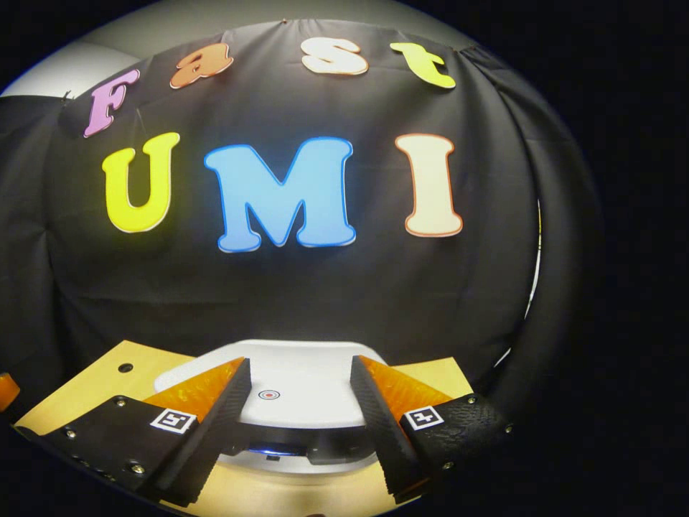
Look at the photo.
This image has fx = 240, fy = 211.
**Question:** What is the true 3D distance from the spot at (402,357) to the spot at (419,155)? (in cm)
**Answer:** About 64.5 cm, straight-line.

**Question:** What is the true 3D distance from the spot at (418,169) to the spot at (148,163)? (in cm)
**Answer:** About 69.9 cm, straight-line.

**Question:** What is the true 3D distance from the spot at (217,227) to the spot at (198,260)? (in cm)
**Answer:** About 11.0 cm, straight-line.

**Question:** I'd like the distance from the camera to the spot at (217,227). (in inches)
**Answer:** I'd say 18.7 in.

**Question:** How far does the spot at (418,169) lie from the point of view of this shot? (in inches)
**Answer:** Depth: 20.0 in.

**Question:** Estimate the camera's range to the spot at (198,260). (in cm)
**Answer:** I'd estimate 48.5 cm.

